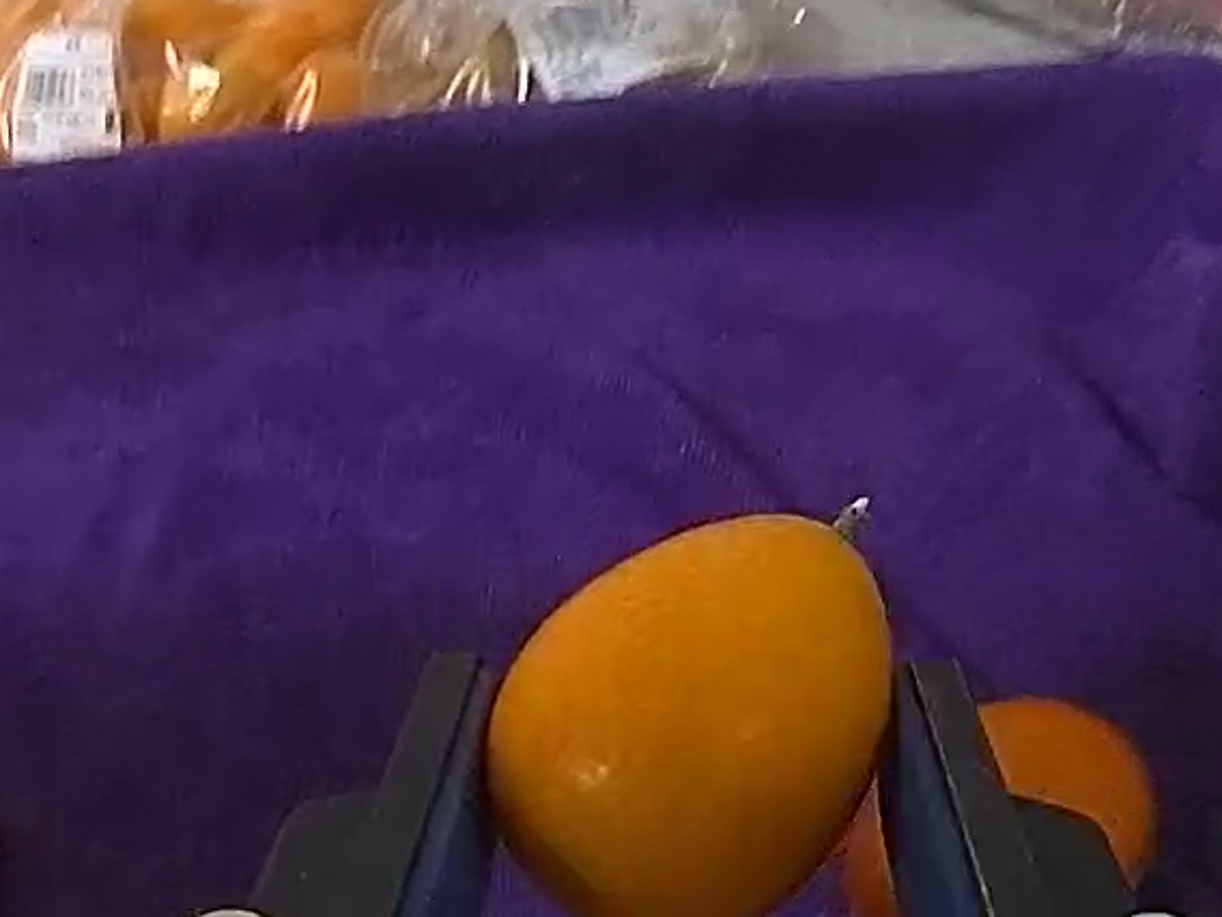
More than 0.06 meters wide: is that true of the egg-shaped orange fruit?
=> No
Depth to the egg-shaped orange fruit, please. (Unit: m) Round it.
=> Approx. 0.10 meters
